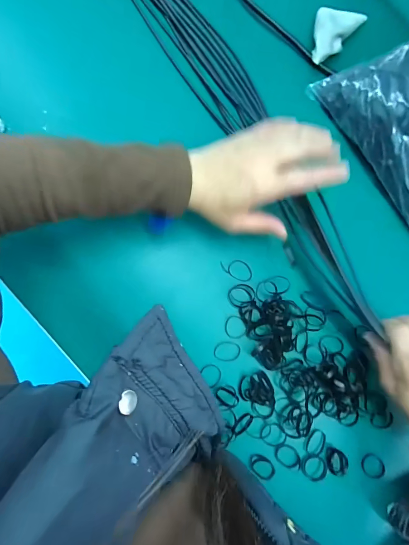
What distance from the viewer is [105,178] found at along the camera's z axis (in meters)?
0.262

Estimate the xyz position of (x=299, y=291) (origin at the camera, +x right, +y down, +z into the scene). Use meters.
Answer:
(0.114, 0.023, 0.374)

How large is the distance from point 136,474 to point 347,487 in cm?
36.1

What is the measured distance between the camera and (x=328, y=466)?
1.154 feet

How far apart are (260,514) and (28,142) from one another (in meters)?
0.325

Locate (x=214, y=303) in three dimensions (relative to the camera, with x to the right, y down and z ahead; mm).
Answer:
(12, 37, 369)

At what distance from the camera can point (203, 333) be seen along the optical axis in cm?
36.5

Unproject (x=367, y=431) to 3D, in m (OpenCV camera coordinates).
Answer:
(0.197, 0.192, 0.370)

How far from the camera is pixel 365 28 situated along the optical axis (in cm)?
41.2

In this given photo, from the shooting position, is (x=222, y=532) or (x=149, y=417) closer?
(x=149, y=417)

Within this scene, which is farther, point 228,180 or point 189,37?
point 189,37

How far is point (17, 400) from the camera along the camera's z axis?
152mm

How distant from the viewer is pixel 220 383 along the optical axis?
0.352 metres

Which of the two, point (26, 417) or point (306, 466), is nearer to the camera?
point (26, 417)

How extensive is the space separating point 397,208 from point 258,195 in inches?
8.83

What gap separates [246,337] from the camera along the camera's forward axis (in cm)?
36.4

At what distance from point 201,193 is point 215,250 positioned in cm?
9.8

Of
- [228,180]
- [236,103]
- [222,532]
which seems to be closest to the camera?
[222,532]

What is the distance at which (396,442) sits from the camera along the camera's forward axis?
14.31 inches

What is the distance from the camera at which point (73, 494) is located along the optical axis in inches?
3.98

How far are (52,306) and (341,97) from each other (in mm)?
421

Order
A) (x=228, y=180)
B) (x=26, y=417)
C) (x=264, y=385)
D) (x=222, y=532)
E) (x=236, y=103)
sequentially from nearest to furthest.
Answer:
(x=26, y=417) < (x=222, y=532) < (x=228, y=180) < (x=264, y=385) < (x=236, y=103)

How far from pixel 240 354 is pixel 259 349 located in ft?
0.086
